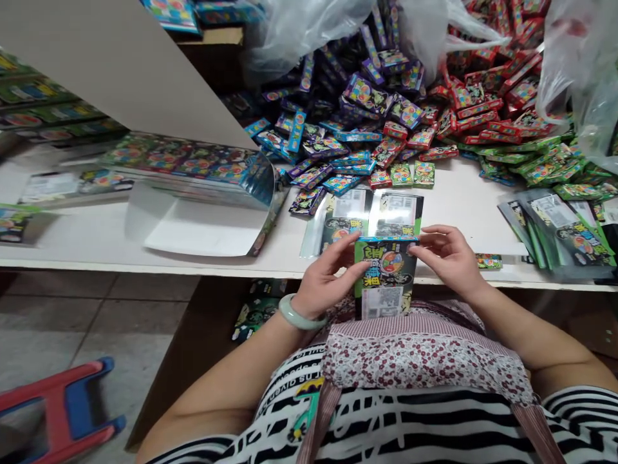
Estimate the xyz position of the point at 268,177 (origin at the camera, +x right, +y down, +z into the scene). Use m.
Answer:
(-0.060, -0.122, 0.414)

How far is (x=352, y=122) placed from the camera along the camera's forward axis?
44.7 cm

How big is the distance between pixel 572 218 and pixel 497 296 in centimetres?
29.7

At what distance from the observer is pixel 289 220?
1.487 feet

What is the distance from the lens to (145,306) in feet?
4.286

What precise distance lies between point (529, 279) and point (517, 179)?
0.945 feet

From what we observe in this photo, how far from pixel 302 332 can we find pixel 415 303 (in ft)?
0.614

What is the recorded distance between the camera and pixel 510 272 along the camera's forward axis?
0.277 m

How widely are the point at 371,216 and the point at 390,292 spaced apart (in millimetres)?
196

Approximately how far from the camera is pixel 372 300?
294 mm

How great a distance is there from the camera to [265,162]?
0.405m

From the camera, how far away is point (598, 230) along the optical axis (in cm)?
21.6

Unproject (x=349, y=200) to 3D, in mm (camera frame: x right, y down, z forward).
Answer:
(79, -83, 419)

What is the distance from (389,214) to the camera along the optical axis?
0.389 m

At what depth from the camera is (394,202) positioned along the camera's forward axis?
0.395m

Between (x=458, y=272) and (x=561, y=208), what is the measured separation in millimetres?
323

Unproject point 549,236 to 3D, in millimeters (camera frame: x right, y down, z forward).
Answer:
(427, 9, 248)
